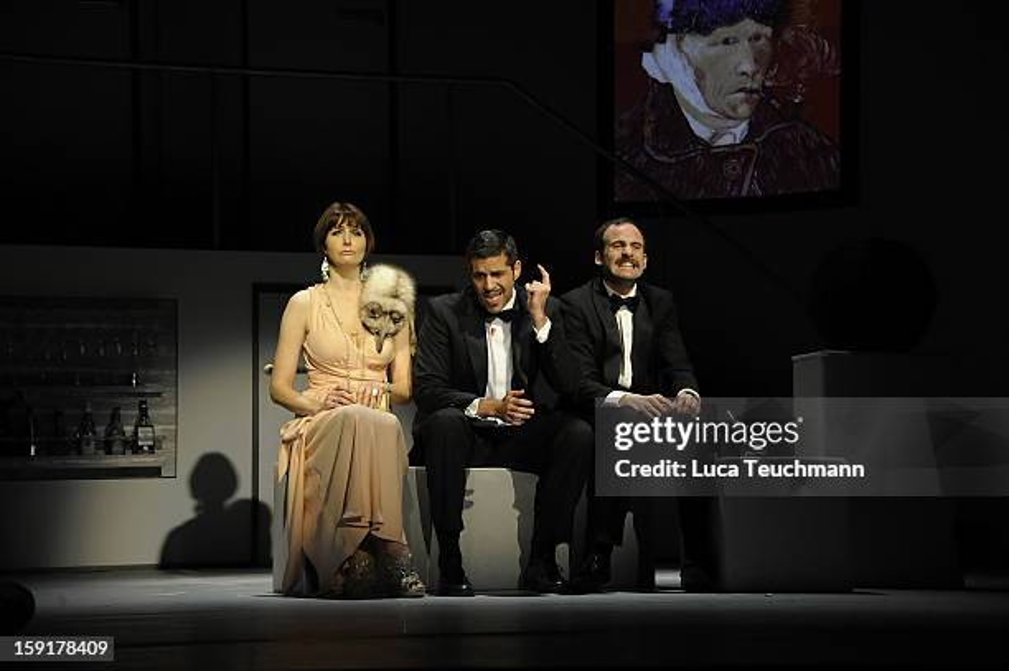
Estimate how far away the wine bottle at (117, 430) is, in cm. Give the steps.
Edges: (115, 406), (115, 455)
Real size ~ 20.3 cm
Apparent size = 455 - 406 = 49 px
Focal length ~ 3500 px
Distance from the camera = focal length * real size / apparent size = 3500 * 20.3 / 49 = 1450.0 cm
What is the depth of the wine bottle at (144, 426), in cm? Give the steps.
Edges: (145, 399), (144, 453)
Real size ~ 22.8 cm
Apparent size = sqrt((145 - 144)**2 + (453 - 399)**2) = 54 px
Distance from the camera = focal length * real size / apparent size = 3500 * 22.8 / 54 = 1477.8 cm
